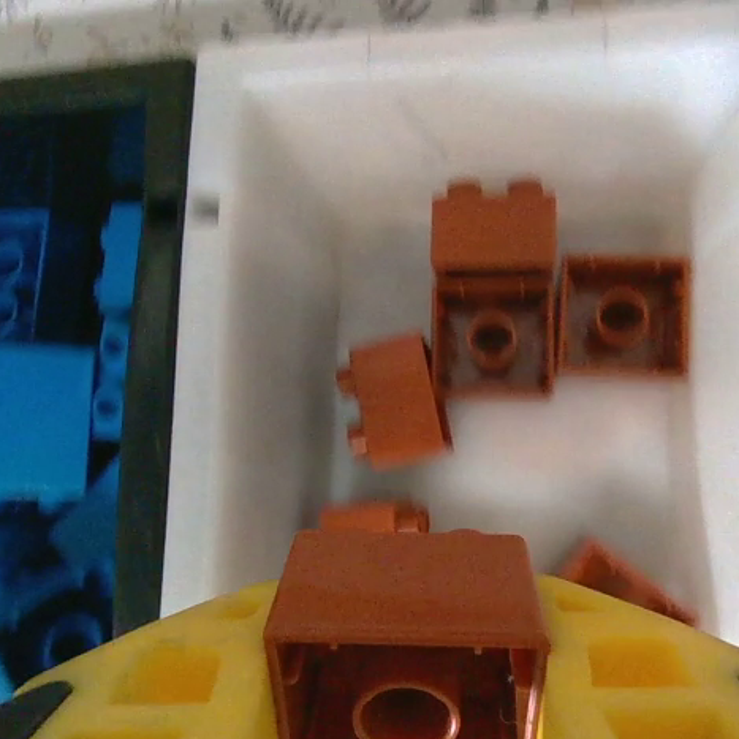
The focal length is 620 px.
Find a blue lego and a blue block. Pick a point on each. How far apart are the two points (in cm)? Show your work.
Blue lego: at (122, 233), depth ≈ 17.6 cm
Blue block: at (19, 396), depth ≈ 15.6 cm
Gap across the image ≈ 4.9 cm
Depth gap = 17.6 − 15.6 = 2.0 cm
Distance = √(gap across the image² + depth gap²) = √(4.9² + 2.0²) = 5.3 cm
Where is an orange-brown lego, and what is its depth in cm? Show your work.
Pixel: (407, 641)
Opposite edges: (265, 643), (548, 643)
Span in pixels = 548 − 265 = 283 px
Physical span ≈ 3.1 cm
Depth = focal length × physical span ÷ span in pixels = 620 × 3.1 ÷ 283 = 6.8 cm
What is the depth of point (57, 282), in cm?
19.4
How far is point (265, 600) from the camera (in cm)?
8.3
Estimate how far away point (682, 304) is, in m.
0.154
